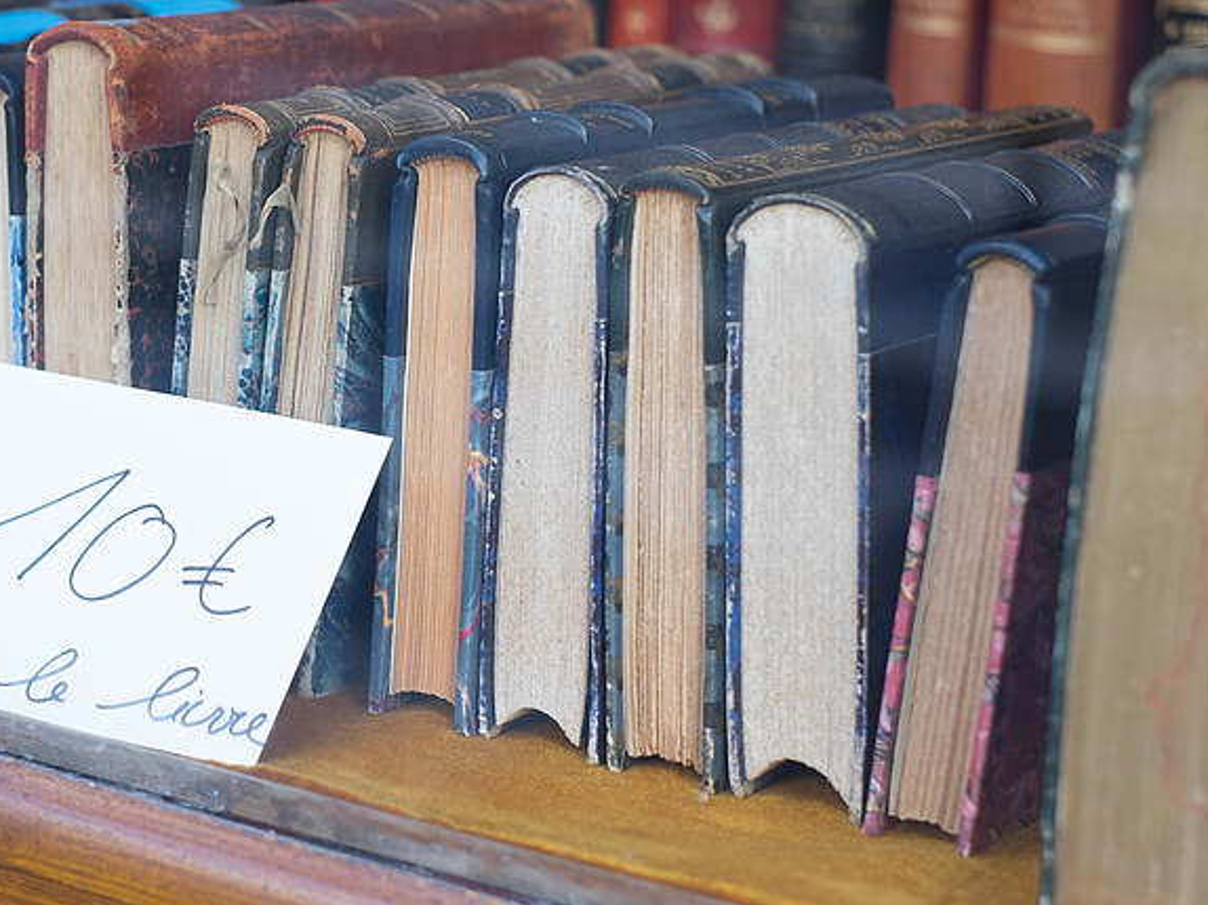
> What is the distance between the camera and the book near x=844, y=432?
1030 millimetres
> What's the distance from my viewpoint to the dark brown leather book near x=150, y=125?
1134 millimetres
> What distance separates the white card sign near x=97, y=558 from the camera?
1102 millimetres
